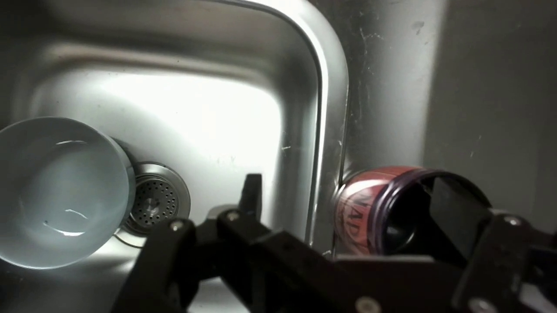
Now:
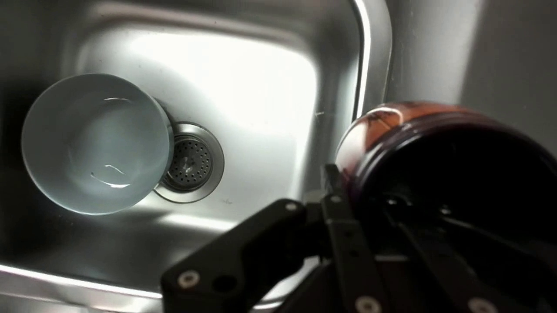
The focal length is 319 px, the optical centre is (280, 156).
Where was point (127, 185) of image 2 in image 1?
[84, 232]
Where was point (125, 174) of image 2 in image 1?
[87, 219]
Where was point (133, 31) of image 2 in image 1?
[93, 72]
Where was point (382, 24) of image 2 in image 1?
[338, 64]
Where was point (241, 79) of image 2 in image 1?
[206, 117]
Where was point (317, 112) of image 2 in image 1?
[284, 146]
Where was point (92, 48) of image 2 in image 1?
[48, 90]
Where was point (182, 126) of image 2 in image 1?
[145, 166]
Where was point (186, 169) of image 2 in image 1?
[150, 211]
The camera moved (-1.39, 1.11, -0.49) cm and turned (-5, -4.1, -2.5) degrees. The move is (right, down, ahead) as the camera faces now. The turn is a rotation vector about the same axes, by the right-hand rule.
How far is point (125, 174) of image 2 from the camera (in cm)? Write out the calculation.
Match in image 1: (87, 219)
Lens distortion: small
Without the rotation = (87, 219) rotated by (5, 4.1, 2.5) degrees = (117, 181)
Disparity in x = 117 - 125 = -8 px, too small to triangulate
Depth ≈ 47.2 cm
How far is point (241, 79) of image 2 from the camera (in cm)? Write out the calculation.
Match in image 1: (206, 117)
Lens distortion: small
Without the rotation = (206, 117) rotated by (5, 4.1, 2.5) degrees = (231, 86)
Disparity in x = 231 - 241 = -10 px
Pixels from centre = 231 - 280 = -49 px
Depth = (focal length × move right - pixels from centre × move ahead) / disparity = (319 × (-1.39) - (-49) × (-0.49)) / (-10) = (-443.41 - 24.01) / (-10) = -467.42 / (-10) = 46.7 cm
